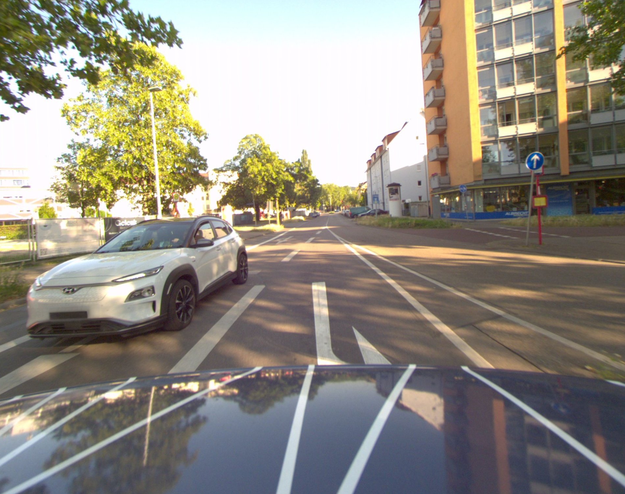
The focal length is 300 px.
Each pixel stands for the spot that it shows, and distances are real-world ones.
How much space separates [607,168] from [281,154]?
2575 centimetres

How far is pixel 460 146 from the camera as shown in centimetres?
2476

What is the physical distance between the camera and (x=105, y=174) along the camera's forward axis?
1717 cm

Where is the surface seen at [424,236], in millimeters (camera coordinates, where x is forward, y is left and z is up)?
(16210, -6034, 596)

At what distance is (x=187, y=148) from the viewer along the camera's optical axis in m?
19.2

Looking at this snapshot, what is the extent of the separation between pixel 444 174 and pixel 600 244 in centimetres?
2062

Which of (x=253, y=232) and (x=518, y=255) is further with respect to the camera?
(x=253, y=232)

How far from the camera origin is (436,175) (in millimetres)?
28124

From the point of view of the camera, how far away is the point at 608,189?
25.5 m

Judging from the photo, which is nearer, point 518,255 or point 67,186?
point 518,255

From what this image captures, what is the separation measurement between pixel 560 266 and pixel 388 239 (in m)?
8.60

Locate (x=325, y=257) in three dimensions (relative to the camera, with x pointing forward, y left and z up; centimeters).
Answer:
(1041, -44, -35)

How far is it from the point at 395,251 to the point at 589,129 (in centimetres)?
1843

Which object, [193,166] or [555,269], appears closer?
[555,269]

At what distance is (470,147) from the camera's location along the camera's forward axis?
75.2 feet

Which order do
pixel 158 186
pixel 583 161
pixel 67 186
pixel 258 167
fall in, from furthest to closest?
pixel 258 167 → pixel 67 186 → pixel 583 161 → pixel 158 186

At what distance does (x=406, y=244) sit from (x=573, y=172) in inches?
610

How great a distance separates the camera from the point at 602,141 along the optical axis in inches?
778

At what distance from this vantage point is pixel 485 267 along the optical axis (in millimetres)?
7768

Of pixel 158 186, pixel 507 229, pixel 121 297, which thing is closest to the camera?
pixel 121 297

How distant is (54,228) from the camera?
11456 millimetres

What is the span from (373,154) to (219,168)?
40372 mm

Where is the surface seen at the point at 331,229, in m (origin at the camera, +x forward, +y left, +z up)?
(25.44, -1.57, 1.51)
